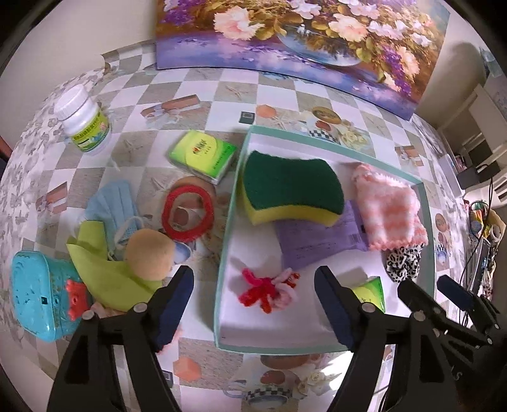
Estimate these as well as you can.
**Question:** I'm curious how long the green-yellow sponge is. Answer in centimetres. Digits only.
**Answer:** 10.8

**Question:** What distance is the green-yellow sponge from the camera at in centimetres? Digits only.
**Answer:** 17.4

**Question:** distance camera the teal-rimmed white tray
Answer in centimetres. Digits only.
**Answer:** 19.5

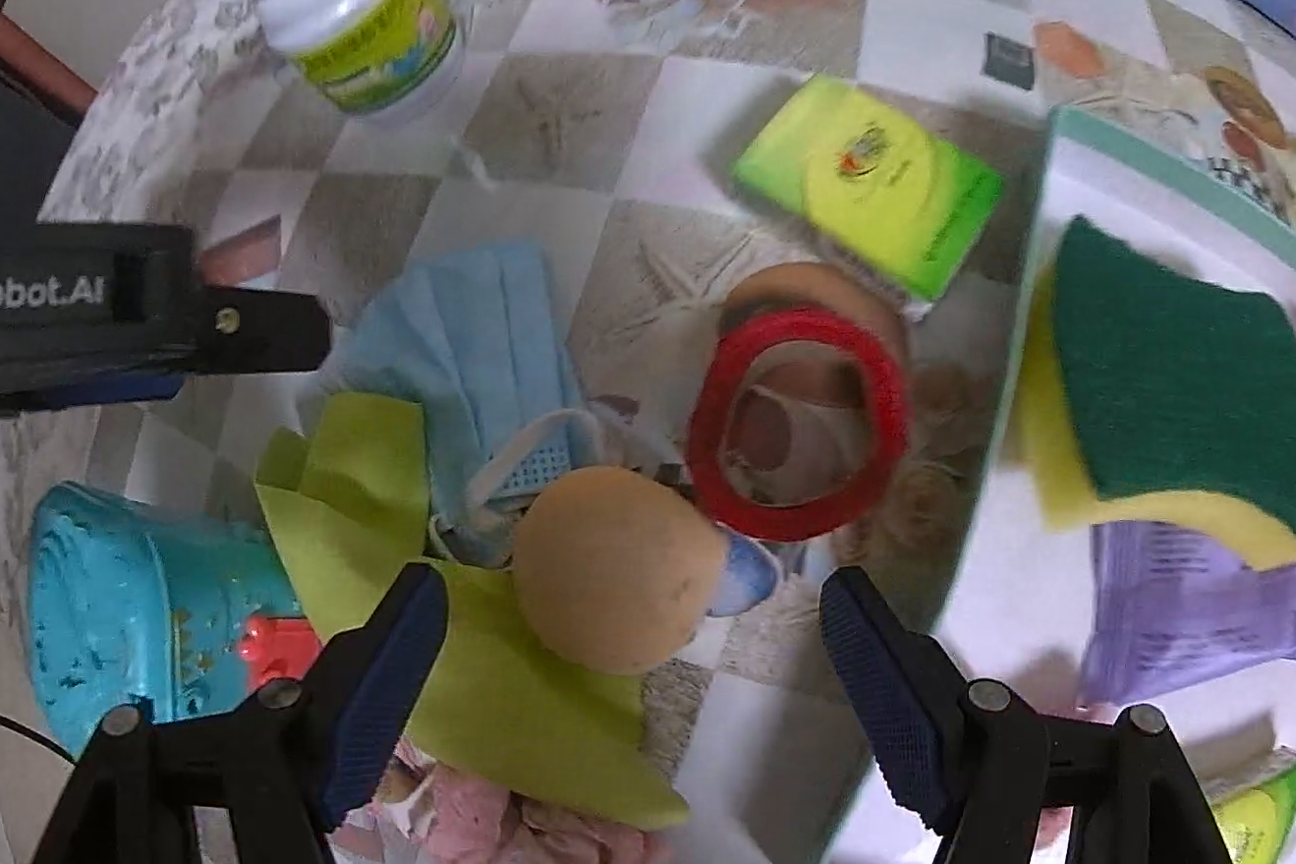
**Question:** What distance is the red tape roll from the camera at in centimetres? Digits only.
**Answer:** 15.4

**Question:** distance camera the white tray
Answer in centimetres. Digits only.
**Answer:** 11.9

